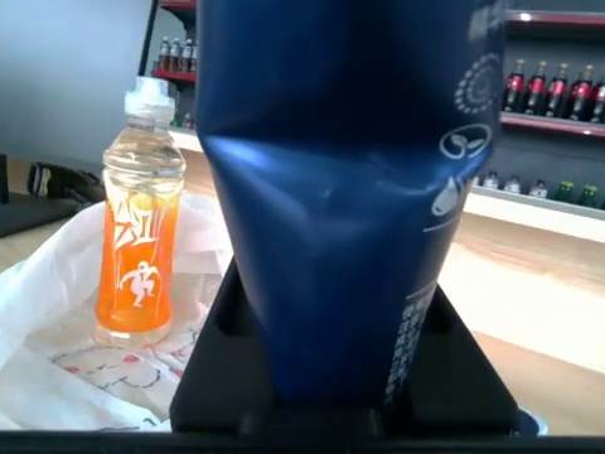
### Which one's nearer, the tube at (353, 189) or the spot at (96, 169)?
tube at (353, 189)

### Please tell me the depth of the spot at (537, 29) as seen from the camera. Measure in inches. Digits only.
60.9

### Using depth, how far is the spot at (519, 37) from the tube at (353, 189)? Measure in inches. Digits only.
75.6

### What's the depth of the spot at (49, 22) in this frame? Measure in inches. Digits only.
22.9

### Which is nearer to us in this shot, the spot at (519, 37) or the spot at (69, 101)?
spot at (69, 101)

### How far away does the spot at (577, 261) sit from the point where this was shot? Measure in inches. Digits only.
18.0

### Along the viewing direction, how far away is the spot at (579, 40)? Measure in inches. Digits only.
60.9

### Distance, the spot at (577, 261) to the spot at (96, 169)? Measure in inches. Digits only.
24.7

